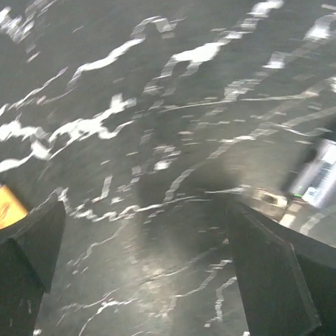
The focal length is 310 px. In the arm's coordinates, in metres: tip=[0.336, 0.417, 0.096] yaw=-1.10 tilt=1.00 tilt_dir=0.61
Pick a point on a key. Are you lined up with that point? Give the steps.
Key: pixel (272, 199)
Going straight down, the gripper lands at: (166, 205)
Gap right in the image ≈ 0.071 m
Gap up in the image ≈ 0.003 m
Image right, in the arm's axes = (cos(yaw), sin(yaw)) = (cos(-1.10), sin(-1.10)) = (0.454, -0.891)
Image up, in the arm's axes = (-sin(yaw), cos(yaw)) = (0.891, 0.454)
Move = gap right · image right + gap up · image up = 0.071 · (0.454, -0.891) + 0.003 · (0.891, 0.454) = (0.035, -0.062) m
Target = tip + move = (0.336, 0.417) + (0.035, -0.062) = (0.371, 0.355) m
Distance to move = √(0.035² + (-0.062)²) = 0.071 m
Lined up (within 0.02 m)? 0.071 ≥ 0.02, so no
